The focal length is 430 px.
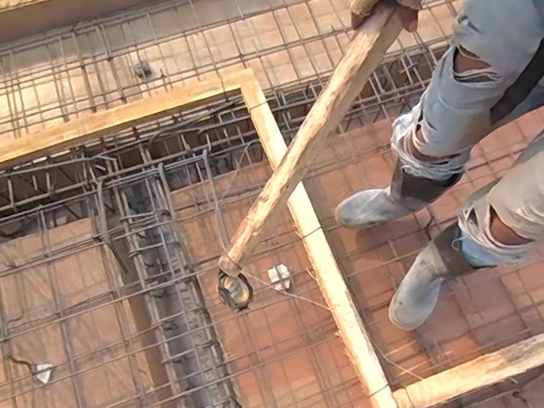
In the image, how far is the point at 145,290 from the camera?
3.985 ft

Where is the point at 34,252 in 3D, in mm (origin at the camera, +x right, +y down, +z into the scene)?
(-708, 146, 1280)

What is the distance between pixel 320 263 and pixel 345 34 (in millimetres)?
864

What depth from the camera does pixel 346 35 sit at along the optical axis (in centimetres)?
154.4

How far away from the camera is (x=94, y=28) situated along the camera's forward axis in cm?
150.1

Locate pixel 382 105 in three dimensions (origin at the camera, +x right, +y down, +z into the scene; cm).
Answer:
(37.8, -33.6, 147.8)

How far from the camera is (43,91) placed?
145.1 cm

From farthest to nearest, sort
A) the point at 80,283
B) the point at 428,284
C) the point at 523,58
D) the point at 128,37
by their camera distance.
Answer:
1. the point at 128,37
2. the point at 80,283
3. the point at 428,284
4. the point at 523,58

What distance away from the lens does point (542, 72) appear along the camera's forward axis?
0.547 metres

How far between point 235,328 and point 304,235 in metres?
0.342

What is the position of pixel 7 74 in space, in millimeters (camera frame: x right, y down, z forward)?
(-900, -442, 1480)

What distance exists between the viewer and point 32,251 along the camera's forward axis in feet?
4.360

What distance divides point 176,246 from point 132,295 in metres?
0.187

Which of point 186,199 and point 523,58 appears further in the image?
point 186,199

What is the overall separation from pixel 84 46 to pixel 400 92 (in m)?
1.095

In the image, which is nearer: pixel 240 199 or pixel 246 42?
pixel 240 199

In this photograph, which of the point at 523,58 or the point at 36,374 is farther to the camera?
the point at 36,374

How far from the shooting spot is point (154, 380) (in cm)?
118.3

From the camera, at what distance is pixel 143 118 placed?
1.331 metres

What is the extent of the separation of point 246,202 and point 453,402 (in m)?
0.809

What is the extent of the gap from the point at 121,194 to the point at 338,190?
69.6 cm

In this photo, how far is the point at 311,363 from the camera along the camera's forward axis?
1.228 meters

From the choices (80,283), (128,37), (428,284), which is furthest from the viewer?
(128,37)
